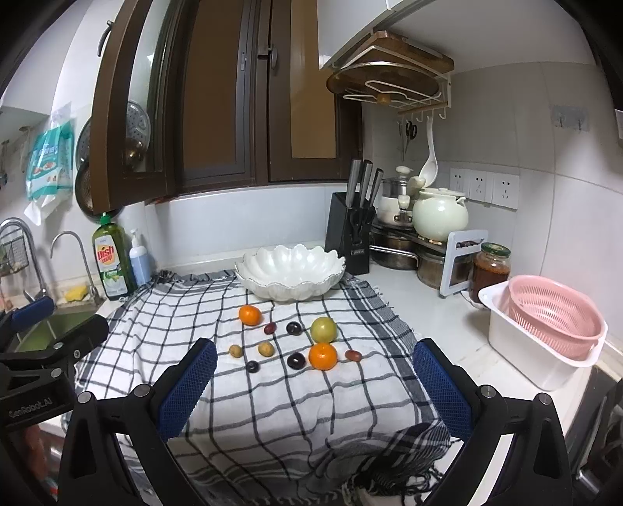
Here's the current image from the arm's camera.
I need to know: is the point at 318,73 nearer the camera than the point at 250,427 is? -> No
distance from camera to the point at 231,347? -> Around 37.7 cm
The point at 131,246 nearer to the lens than the point at 481,434? -> No
Is the point at 250,419 nearer to the camera than the point at 417,280, or the other way round? -> The point at 250,419
Please determine how far apart the point at 250,419 and the point at 417,280 are. -> Around 56.8 cm
Q: distance between the point at 131,246 and the point at 250,427? -> Around 65.7 cm
